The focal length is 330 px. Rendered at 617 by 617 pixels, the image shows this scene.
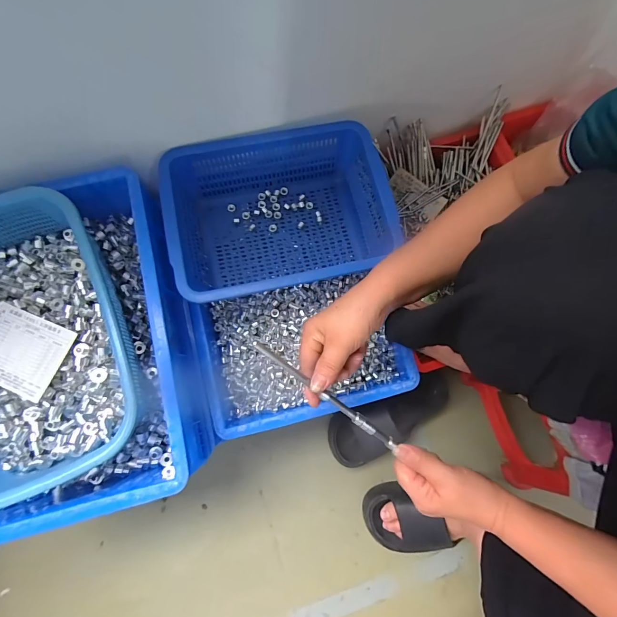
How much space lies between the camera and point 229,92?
495 millimetres

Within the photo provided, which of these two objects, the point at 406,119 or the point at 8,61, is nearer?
the point at 8,61

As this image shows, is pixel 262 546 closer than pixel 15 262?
No

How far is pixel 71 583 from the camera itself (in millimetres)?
605

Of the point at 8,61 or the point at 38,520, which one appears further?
the point at 8,61

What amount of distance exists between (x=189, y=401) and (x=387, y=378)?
0.974 feet

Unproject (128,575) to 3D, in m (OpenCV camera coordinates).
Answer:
(-0.332, 0.493, 0.614)

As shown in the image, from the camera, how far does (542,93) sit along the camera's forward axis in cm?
62.8

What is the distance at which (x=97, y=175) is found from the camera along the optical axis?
1.423 feet

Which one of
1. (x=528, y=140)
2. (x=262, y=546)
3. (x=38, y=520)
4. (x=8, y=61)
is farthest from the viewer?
(x=528, y=140)

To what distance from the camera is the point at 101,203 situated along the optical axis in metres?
0.478

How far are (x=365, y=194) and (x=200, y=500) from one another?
2.089ft

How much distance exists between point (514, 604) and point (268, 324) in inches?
17.75

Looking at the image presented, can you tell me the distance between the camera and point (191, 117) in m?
0.540

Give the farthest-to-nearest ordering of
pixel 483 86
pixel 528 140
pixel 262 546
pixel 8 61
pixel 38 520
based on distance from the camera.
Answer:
pixel 528 140 → pixel 262 546 → pixel 483 86 → pixel 8 61 → pixel 38 520

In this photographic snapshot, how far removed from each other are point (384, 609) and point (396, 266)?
0.656m

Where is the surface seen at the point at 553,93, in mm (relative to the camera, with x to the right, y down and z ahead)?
(459, -403, 632)

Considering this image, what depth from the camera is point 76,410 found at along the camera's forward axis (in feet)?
1.367

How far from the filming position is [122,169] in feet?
1.453

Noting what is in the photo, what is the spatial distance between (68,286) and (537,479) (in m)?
0.797

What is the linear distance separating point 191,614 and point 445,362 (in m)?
0.651

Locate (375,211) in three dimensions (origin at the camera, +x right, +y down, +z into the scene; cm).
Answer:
(9.9, -14.3, 49.4)

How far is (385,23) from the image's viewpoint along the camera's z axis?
37.9 centimetres
